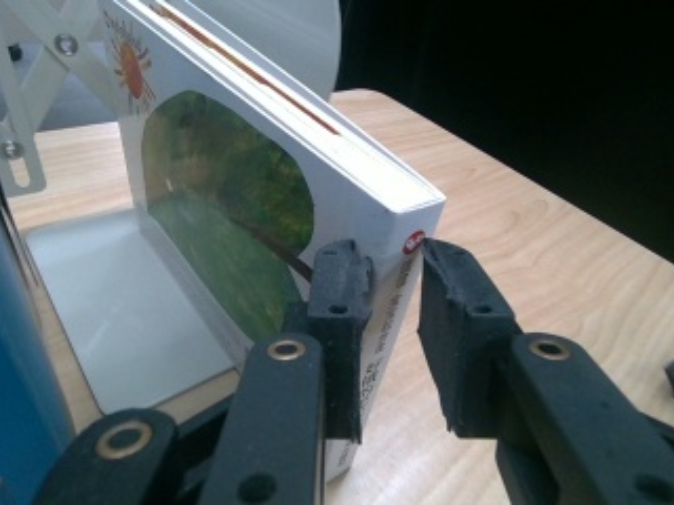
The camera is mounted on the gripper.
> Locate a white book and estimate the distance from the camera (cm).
(243, 200), 14.8 cm
